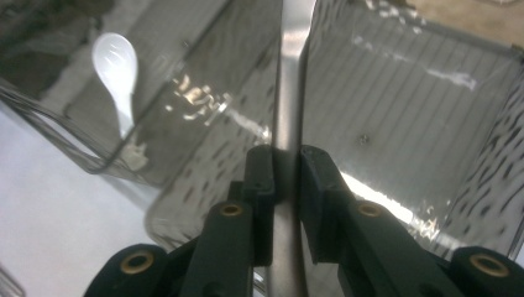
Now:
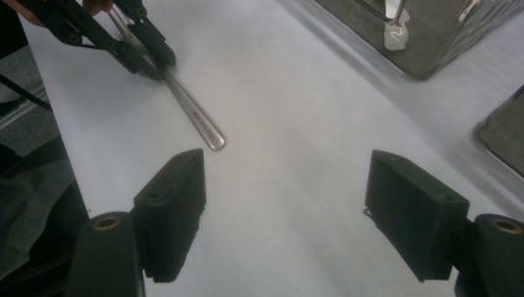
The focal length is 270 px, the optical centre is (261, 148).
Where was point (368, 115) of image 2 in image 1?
[131, 231]
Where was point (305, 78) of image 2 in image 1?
[81, 209]
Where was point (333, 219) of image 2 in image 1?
out of view
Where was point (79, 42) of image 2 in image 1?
out of view
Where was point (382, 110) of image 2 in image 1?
[140, 223]
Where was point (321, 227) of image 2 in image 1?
out of view
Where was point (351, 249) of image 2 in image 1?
out of view
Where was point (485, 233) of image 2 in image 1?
on the gripper
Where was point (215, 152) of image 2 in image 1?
out of view
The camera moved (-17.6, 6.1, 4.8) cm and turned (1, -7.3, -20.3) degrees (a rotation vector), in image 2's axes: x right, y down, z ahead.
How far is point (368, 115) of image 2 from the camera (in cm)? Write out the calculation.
Same point in image 1: (131, 231)
Lens distortion: small
Without the rotation = (131, 231) rotated by (-1, 7.3, 20.3) degrees = (150, 189)
Shift in x = 150 − 368 = -218 px
Pixels from centre = 150 − 261 = -111 px
Depth = (focal length × move right − pixels from centre × move ahead) ÷ shift = (270 × (-17.6) − (-111) × 4.8) ÷ (-218) = (-4752 − (-532.8)) ÷ (-218) = -4219.2 ÷ (-218) = 19.4 cm
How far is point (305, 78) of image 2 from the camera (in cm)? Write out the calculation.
Same point in image 1: (81, 209)
Lens distortion: small
Without the rotation = (81, 209) rotated by (-1, 7.3, 20.3) degrees = (116, 153)
Shift in x = 116 − 305 = -189 px
Pixels from centre = 116 − 261 = -145 px
Depth = (focal length × move right − pixels from centre × move ahead) ÷ shift = (270 × (-17.6) − (-145) × 4.8) ÷ (-189) = (-4752 − (-696)) ÷ (-189) = -4056 ÷ (-189) = 21.5 cm
